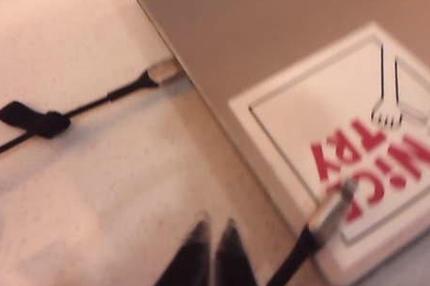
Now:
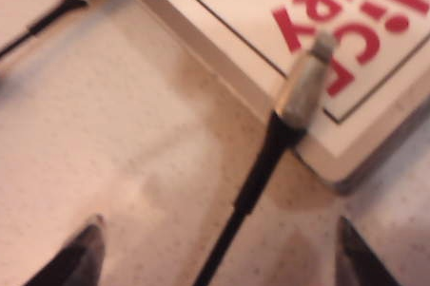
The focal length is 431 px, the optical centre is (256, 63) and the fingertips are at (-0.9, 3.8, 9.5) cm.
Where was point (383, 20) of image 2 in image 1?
[389, 176]
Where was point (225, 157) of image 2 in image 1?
[250, 243]
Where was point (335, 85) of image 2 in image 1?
[349, 215]
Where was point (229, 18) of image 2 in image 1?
[278, 140]
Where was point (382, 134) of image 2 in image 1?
[376, 261]
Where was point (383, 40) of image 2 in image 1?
[387, 191]
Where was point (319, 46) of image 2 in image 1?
[346, 189]
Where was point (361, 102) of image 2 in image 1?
[365, 233]
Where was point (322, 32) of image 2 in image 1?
[345, 172]
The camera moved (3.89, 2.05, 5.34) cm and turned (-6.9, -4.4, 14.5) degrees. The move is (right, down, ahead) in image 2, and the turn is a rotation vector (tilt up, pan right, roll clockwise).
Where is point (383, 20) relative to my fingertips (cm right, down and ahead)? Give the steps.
In image 1: (389, 176)
Lens distortion: small
Without the rotation = (389, 176) rotated by (6.9, 4.4, -14.5) degrees = (441, 84)
Parallax in y = 84 - 20 = 64 px
Pixels from centre = 84 - 63 = 21 px
Depth = (focal length * move down - pixels from centre * move ahead) / parallax = (431 * 2.05 - 21 * 5.34) / 64 = (883.55 - 112.14) / 64 = 771.41 / 64 = 12.1 cm
Right of the camera = (x - centre x) * depth / focal length = (383 - 256) * 12.1 / 431 = 3.6 cm
Down from the camera = (y - centre y) * depth / focal length = (20 - 63) * 12.1 / 431 = -1.2 cm
From the fingertips = (right, down, depth) - fingertips = (3.6, -1.2, 12.1) - (-0.9, 3.8, 9.5) = (4.5, -5.0, 2.6) cm
Between the fingers? no
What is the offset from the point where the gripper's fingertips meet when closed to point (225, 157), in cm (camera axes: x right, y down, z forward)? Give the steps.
In image 1: (250, 243)
Lens distortion: small
Without the rotation = (250, 243) rotated by (6.9, 4.4, -14.5) degrees = (320, 178)
Parallax in x = 320 - 225 = 95 px
Pixels from centre = 320 - 256 = 64 px
Depth = (focal length * move right - pixels from centre * move ahead) / parallax = (431 * 3.89 - 64 * 5.34) / 95 = (1676.59 - 341.76) / 95 = 1334.83 / 95 = 14.1 cm
Right of the camera = (x - centre x) * depth / focal length = (225 - 256) * 14.1 / 431 = -1.0 cm
Down from the camera = (y - centre y) * depth / focal length = (157 - 63) * 14.1 / 431 = 3.1 cm
From the fingertips = (right, down, depth) - fingertips = (-1.0, 3.1, 14.1) - (-0.9, 3.8, 9.5) = (-0.1, -0.7, 4.6) cm
Between the fingers? no
